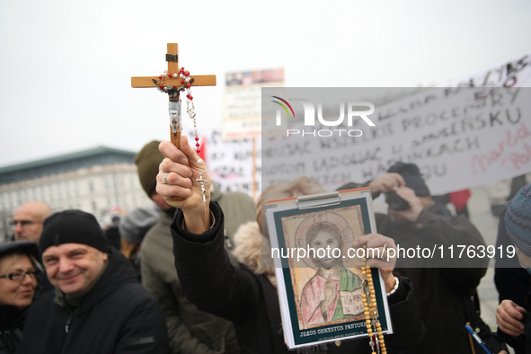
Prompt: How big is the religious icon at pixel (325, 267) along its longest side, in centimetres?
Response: 29.2 cm

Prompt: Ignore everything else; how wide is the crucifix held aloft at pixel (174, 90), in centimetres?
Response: 15.3 cm

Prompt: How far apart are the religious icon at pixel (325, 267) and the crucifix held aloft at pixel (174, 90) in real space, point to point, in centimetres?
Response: 45.4 cm

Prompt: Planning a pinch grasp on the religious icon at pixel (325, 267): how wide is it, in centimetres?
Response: 20.6 cm

